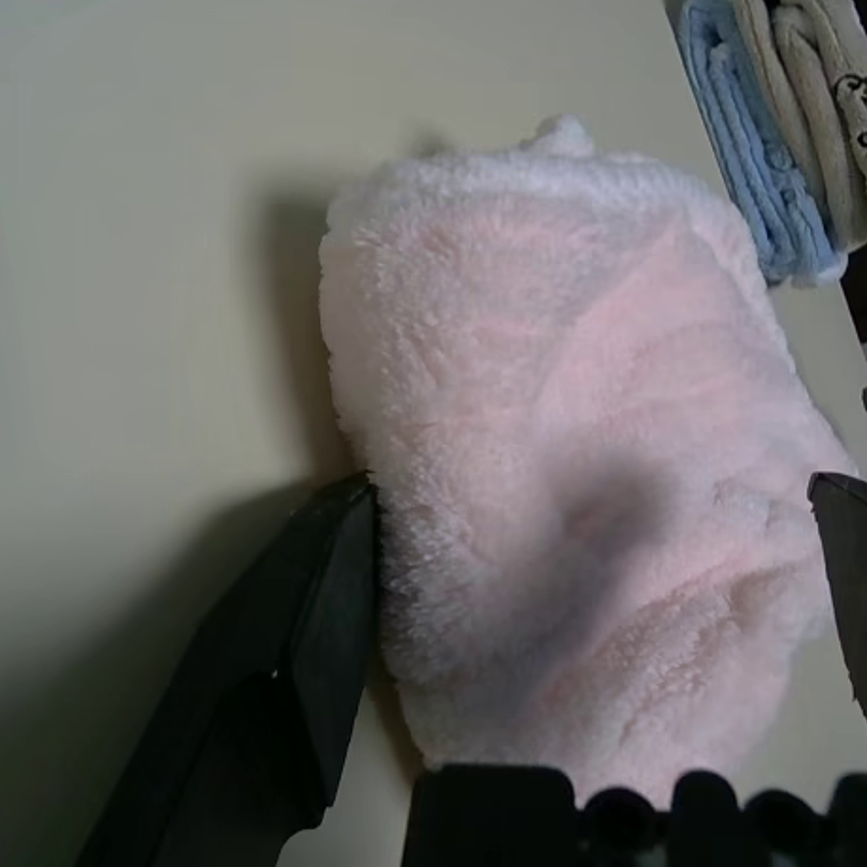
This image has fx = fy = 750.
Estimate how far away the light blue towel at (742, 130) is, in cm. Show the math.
Physical size ≈ 15.8 cm
Edges: (685, 4), (813, 283)
Size in pixels = √((813 - 685)² + (283 - 4)²) = 307 px
Distance = focal length · physical size / size in pixels = 750 · 15.8 / 307 = 38.6 cm
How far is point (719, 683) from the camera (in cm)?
14.1
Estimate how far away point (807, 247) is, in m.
0.386
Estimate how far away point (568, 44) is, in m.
0.278
